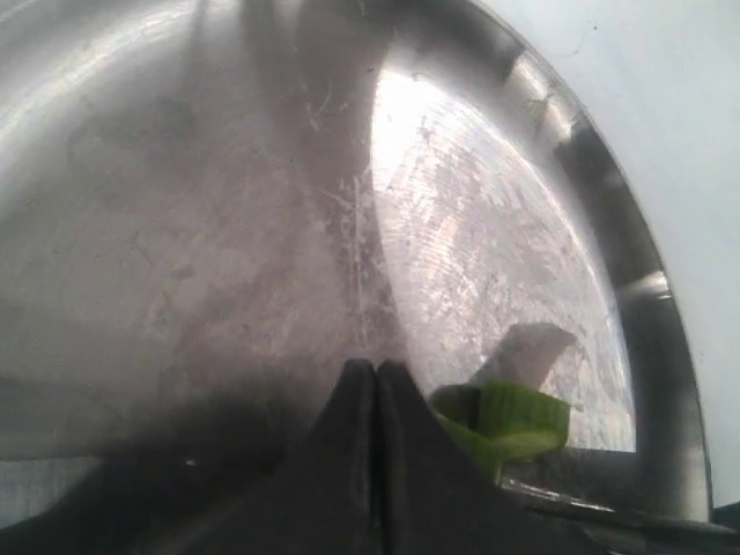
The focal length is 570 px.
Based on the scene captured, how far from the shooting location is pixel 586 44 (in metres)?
0.241

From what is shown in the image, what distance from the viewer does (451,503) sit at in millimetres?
69

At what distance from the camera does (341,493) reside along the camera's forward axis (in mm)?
71

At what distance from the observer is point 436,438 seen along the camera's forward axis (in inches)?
3.35

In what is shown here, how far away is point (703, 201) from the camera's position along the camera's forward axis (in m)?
0.286

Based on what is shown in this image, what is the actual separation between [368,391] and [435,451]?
0.84 inches

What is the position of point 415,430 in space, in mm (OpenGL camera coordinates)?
(7, -27, -88)

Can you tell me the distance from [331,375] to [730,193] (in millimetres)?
281

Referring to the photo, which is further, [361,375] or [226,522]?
[361,375]

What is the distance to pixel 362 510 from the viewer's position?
68 mm

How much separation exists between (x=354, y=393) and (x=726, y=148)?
1.032 ft

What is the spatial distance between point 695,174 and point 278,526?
0.290 meters

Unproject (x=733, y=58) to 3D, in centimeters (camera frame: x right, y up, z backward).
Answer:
(23.4, 12.4, -36.8)

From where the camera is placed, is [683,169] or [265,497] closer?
[265,497]

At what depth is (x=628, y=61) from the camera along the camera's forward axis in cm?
26.4

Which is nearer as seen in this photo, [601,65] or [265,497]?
[265,497]

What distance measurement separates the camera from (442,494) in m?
0.071
